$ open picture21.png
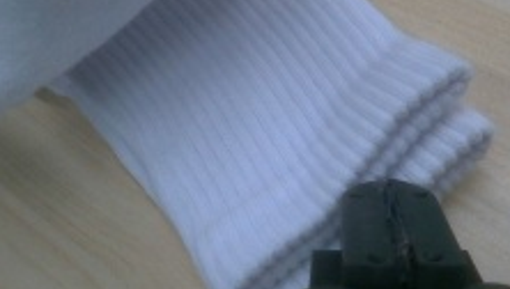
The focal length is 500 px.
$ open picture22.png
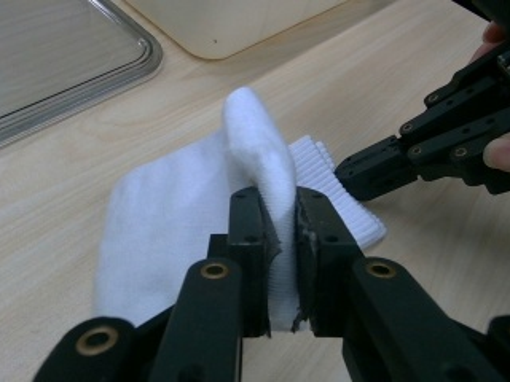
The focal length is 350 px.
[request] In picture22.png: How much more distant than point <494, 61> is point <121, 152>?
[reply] Measured from the camera, point <121, 152> sits behind point <494, 61> by 5.4 centimeters.
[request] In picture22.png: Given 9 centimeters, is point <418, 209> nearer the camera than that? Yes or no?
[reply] no
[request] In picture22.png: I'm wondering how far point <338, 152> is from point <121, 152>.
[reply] Taking depth into account, point <121, 152> and point <338, 152> are 14.2 centimeters apart.
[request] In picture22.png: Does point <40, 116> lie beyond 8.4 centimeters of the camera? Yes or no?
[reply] yes
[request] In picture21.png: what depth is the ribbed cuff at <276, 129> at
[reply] From where the picture was taken, the ribbed cuff at <276, 129> is about 11.7 centimeters away.
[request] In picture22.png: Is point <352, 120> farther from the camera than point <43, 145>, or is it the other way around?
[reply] Between point <352, 120> and point <43, 145>, the one lying at greater depth is point <352, 120>.
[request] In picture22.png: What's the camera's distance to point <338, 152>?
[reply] The picture puts point <338, 152> at a depth of 24.0 centimeters.
